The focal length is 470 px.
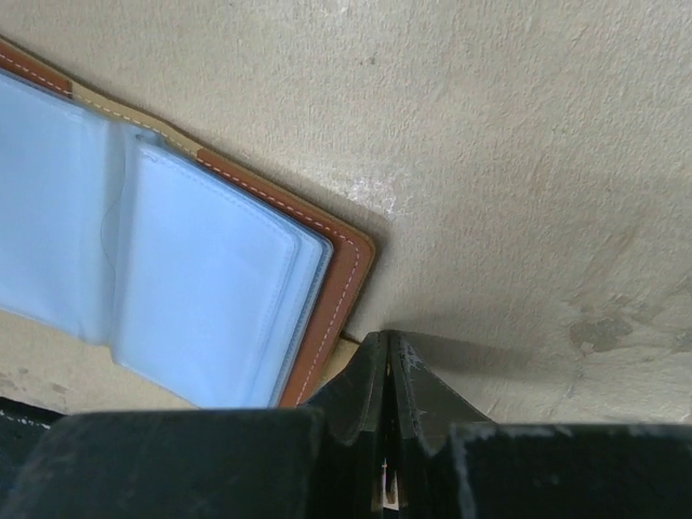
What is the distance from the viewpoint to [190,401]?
18.0 centimetres

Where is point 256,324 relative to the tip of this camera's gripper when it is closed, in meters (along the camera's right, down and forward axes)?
(-0.042, -0.008, 0.004)

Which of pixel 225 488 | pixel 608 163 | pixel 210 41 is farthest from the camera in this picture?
pixel 210 41

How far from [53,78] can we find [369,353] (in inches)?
4.87

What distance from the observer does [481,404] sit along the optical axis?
14.9 centimetres

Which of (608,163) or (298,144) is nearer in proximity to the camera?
(608,163)

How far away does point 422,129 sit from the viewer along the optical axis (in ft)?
0.385

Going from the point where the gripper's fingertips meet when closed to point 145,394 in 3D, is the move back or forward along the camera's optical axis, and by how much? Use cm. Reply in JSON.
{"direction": "forward", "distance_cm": 6.6}

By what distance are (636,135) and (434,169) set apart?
0.157 ft

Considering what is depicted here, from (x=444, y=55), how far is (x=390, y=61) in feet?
0.043

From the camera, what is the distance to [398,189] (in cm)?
12.7

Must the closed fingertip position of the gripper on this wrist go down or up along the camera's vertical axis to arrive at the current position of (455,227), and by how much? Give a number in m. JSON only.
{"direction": "up", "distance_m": 0.037}

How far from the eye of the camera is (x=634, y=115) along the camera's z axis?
0.322 ft

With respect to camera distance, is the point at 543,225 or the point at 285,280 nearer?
the point at 543,225

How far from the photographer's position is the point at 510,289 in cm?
12.8

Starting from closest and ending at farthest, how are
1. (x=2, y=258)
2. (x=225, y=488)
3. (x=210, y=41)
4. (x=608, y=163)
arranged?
(x=225, y=488), (x=608, y=163), (x=210, y=41), (x=2, y=258)

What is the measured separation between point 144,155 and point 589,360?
0.142m

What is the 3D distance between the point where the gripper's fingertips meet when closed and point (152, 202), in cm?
8.5

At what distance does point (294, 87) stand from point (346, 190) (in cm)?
3.0

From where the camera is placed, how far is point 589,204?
0.360ft

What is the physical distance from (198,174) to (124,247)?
4.2 cm

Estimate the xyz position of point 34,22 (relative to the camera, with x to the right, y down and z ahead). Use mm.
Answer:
(-90, -69, 146)

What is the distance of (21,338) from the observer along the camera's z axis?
0.227 m

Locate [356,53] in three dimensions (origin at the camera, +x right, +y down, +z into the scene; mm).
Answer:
(3, -50, 116)

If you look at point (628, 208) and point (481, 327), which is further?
point (481, 327)

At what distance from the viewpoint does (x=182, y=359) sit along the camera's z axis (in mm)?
171

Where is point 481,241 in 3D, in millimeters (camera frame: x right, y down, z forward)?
(37, -5, 125)
